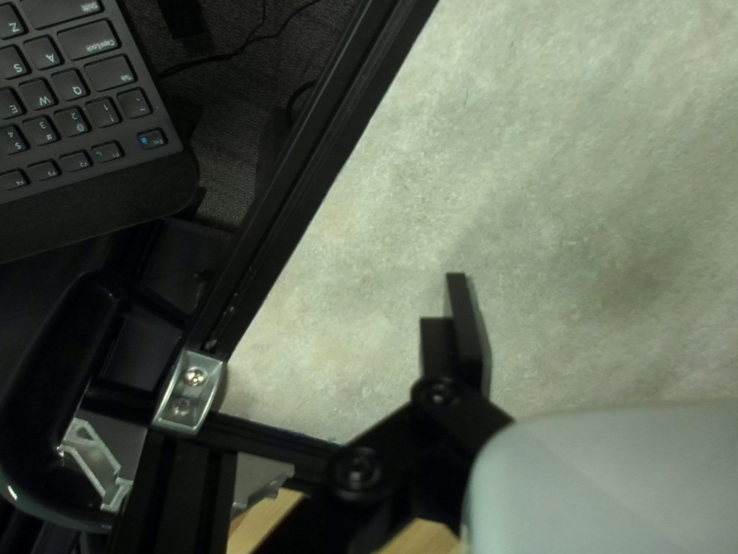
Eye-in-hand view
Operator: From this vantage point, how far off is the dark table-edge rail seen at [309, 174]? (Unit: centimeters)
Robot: 20.5 cm.
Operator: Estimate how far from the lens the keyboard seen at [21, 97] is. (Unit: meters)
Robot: 0.324 m.
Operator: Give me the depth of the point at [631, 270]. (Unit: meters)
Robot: 0.250 m.
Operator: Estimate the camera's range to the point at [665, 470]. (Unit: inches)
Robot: 2.7 in.
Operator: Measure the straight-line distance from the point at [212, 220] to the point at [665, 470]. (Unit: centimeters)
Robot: 118.4 cm.
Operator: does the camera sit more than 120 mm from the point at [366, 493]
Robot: No.
